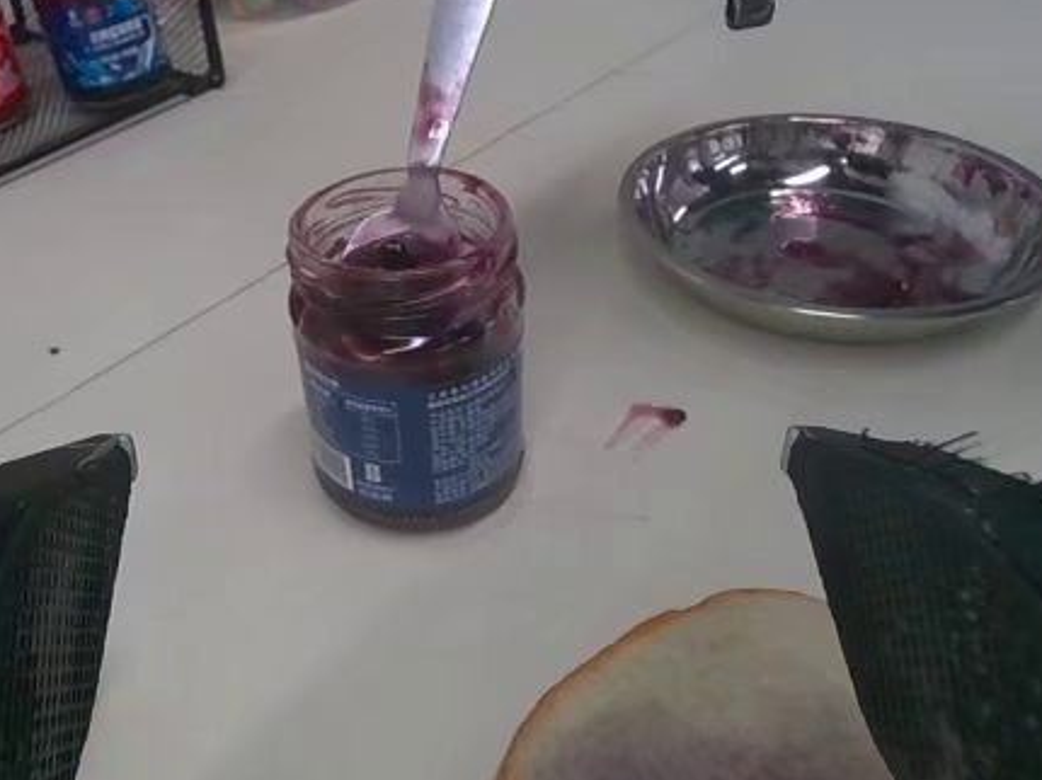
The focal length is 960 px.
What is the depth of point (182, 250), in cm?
37.1
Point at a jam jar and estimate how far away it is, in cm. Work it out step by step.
Pixel: (405, 325)
Edge pixels: (299, 350), (519, 350)
Apparent size = 519 - 299 = 220 px
Real size ≈ 5.1 cm
Depth = focal length · real size / apparent size = 960 · 5.1 / 220 = 22.3 cm
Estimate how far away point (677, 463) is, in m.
0.259
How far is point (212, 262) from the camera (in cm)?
36.2
